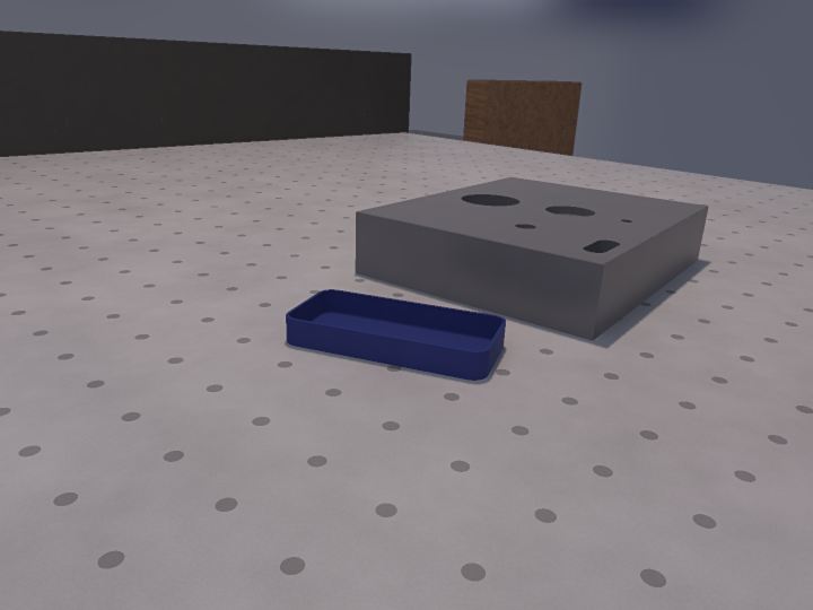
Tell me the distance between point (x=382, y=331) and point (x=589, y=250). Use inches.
4.9 in.
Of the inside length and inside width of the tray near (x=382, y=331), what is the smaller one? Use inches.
1.8 in.
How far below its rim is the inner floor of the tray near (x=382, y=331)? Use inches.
0.5 in.
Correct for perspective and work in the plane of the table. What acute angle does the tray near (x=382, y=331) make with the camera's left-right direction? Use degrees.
20°.
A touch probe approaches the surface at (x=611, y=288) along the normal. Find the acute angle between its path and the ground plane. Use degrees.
0°.
